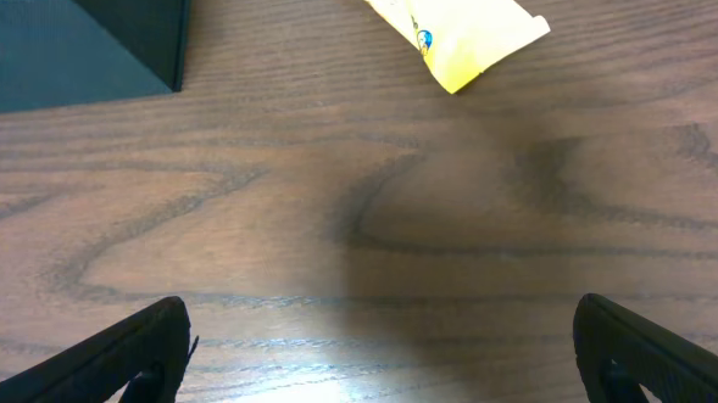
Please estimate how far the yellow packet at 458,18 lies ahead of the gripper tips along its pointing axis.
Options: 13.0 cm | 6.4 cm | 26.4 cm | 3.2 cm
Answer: 13.0 cm
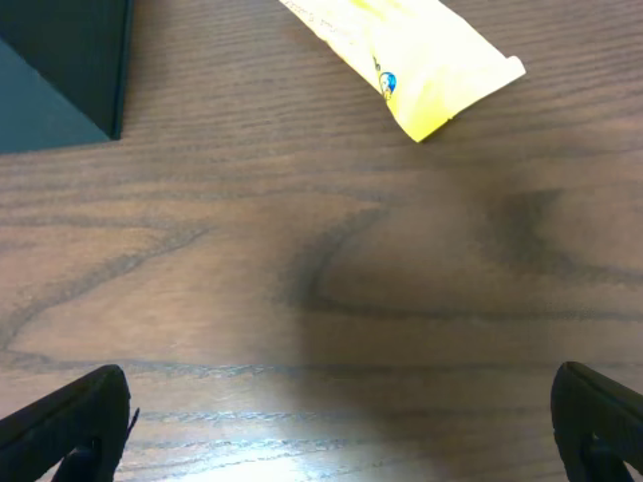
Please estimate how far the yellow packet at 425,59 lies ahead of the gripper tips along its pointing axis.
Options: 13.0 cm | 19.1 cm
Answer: 13.0 cm
